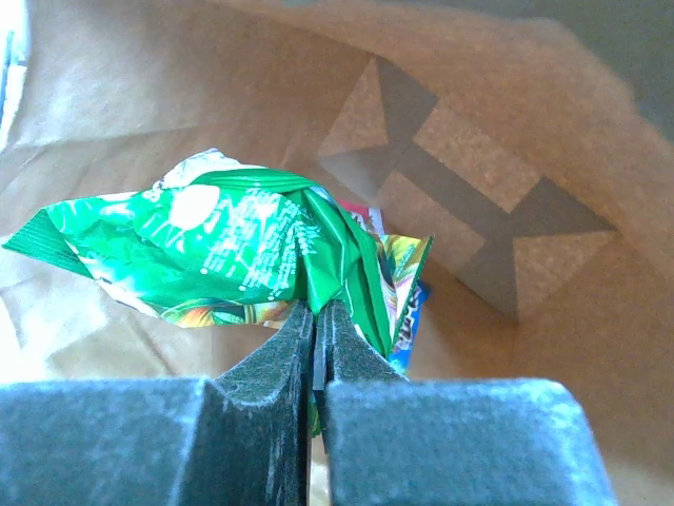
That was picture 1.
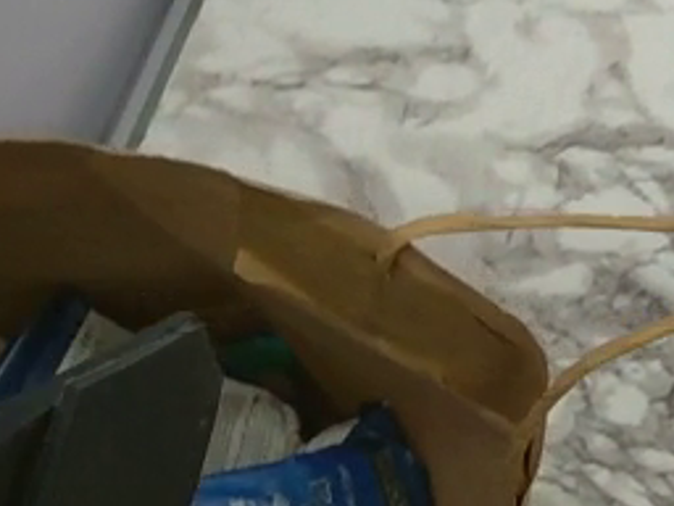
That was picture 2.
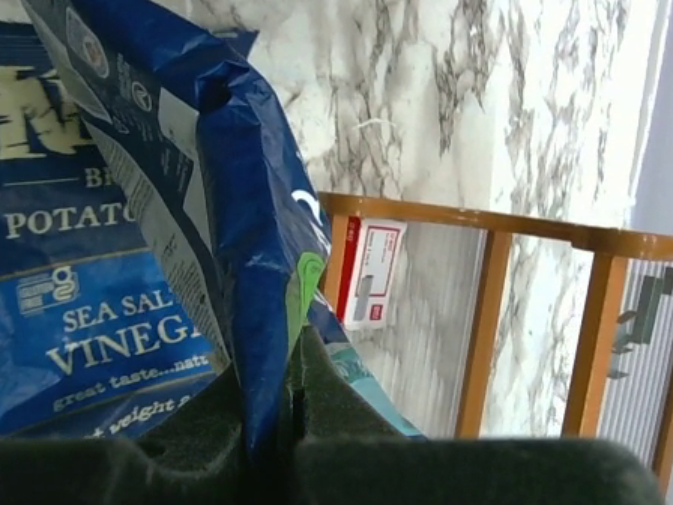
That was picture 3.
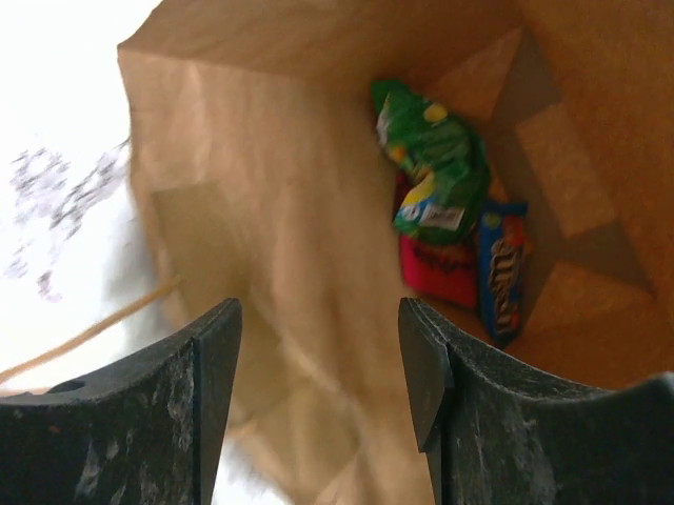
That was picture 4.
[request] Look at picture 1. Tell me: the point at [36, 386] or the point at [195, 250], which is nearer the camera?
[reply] point at [36, 386]
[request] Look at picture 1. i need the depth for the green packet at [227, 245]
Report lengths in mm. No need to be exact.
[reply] 123
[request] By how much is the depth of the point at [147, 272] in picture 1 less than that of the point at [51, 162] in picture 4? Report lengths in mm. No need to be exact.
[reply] 78
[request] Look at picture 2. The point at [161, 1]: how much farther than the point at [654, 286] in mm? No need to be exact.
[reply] 128
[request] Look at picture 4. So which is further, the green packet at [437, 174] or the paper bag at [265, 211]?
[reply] green packet
